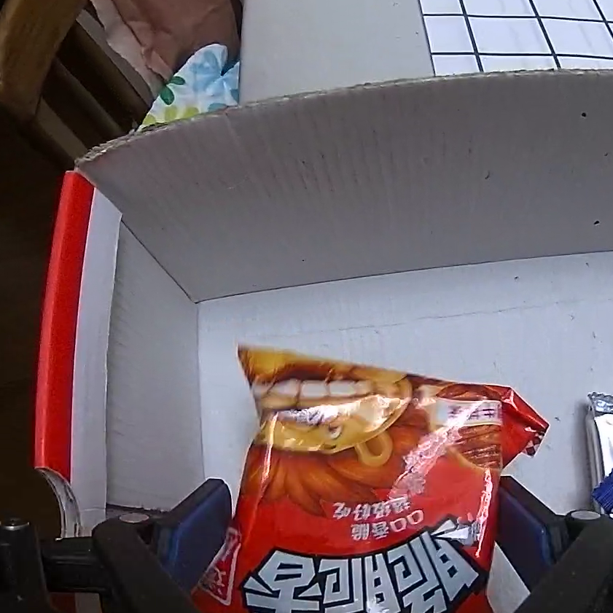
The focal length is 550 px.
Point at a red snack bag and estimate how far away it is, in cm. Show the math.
Pixel: (364, 522)
Edge pixels: (238, 496), (494, 542)
Size in pixels = √((494 - 238)² + (542 - 496)²) = 260 px
Physical size ≈ 6.3 cm
Depth = focal length × physical size / size in pixels = 550 × 6.3 / 260 = 13.3 cm
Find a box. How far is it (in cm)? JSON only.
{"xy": [549, 235], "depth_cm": 21.7}
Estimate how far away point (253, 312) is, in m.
0.240
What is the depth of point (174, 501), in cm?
19.1
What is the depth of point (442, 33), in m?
0.282
